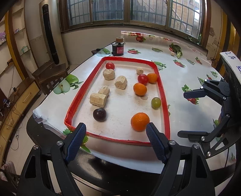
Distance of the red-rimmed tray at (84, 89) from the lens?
Approximately 234 mm.
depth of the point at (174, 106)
Approximately 218 mm.
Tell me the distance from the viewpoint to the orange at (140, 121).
Approximately 158 mm.
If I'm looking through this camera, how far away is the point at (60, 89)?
Approximately 245 mm.
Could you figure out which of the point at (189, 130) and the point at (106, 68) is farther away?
The point at (106, 68).
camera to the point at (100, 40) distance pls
Approximately 1398 mm.
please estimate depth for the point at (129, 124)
Approximately 188 mm.
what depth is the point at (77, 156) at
Approximately 136 mm.
